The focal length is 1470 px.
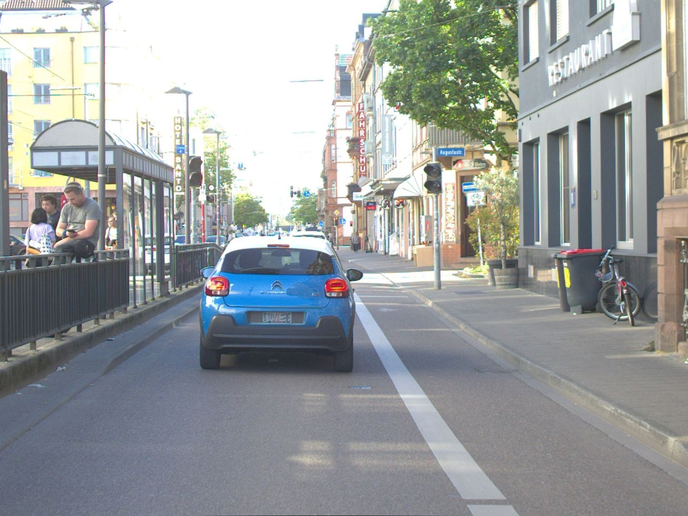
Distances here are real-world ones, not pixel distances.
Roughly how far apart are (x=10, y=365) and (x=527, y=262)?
75.1 ft

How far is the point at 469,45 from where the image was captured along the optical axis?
141 ft

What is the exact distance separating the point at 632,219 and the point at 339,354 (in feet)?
35.2

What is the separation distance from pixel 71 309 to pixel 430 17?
28.9m

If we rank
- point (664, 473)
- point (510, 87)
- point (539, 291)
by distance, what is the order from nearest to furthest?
point (664, 473)
point (539, 291)
point (510, 87)

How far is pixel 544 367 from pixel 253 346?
10.6ft

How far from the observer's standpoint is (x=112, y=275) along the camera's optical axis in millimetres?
19646

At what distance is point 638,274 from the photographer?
21108 millimetres

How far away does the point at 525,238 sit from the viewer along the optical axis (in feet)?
129

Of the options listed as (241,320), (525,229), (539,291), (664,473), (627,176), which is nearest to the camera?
(664,473)

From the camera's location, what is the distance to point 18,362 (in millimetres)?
13133

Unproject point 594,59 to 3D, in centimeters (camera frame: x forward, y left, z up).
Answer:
(2672, -452, 356)

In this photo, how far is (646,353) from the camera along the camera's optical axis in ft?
55.4

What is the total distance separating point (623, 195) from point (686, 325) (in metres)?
8.50

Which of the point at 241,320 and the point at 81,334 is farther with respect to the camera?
the point at 81,334

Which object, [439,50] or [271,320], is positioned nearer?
[271,320]

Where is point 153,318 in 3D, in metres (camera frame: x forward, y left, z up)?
(21.58, 2.79, -0.89)

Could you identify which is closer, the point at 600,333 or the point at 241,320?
the point at 241,320

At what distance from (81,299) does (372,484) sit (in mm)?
8652

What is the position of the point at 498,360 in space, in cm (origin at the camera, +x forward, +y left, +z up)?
(1765, -184, -122)

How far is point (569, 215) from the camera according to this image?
1203 inches

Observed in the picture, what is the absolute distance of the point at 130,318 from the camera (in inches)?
794

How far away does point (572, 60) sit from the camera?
2900 centimetres
